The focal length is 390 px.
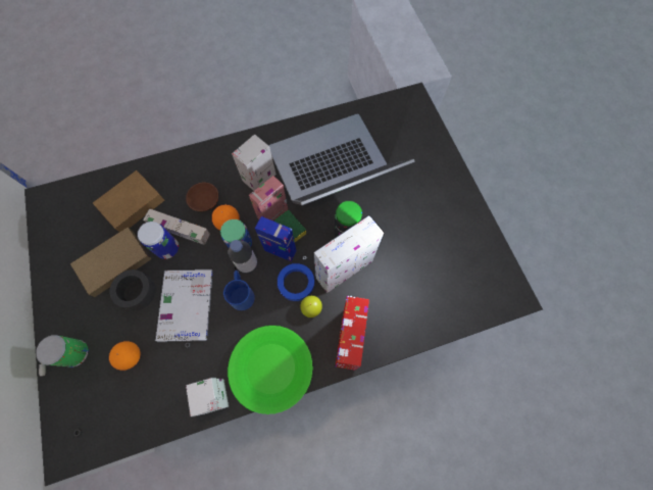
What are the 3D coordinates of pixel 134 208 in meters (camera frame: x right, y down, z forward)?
(-0.599, -0.113, 1.204)

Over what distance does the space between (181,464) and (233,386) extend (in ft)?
2.720

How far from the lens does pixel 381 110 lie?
1394 millimetres

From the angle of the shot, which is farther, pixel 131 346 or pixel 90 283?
pixel 90 283

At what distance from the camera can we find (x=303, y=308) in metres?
1.093

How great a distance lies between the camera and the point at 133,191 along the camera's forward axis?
1226 mm

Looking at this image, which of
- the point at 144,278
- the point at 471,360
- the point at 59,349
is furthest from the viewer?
the point at 471,360

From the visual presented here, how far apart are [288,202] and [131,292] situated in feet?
1.802

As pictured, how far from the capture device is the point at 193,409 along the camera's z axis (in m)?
0.932

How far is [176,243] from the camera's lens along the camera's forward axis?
1.182 meters

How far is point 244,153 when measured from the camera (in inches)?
44.96

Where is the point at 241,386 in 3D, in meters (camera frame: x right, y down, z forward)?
(-0.232, 0.385, 1.054)

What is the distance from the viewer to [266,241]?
1103mm

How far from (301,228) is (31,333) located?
0.829 metres

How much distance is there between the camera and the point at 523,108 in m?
2.228

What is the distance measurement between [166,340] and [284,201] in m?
0.524

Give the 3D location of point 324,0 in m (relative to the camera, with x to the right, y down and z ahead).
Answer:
(-0.010, -1.599, 2.529)

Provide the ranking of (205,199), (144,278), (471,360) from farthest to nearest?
(471,360) → (205,199) → (144,278)

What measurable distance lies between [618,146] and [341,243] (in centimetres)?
204.3

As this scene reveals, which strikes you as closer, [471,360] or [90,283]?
[90,283]

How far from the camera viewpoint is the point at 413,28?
179.0 cm

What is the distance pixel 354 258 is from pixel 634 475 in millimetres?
1597

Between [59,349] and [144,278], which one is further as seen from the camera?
[144,278]
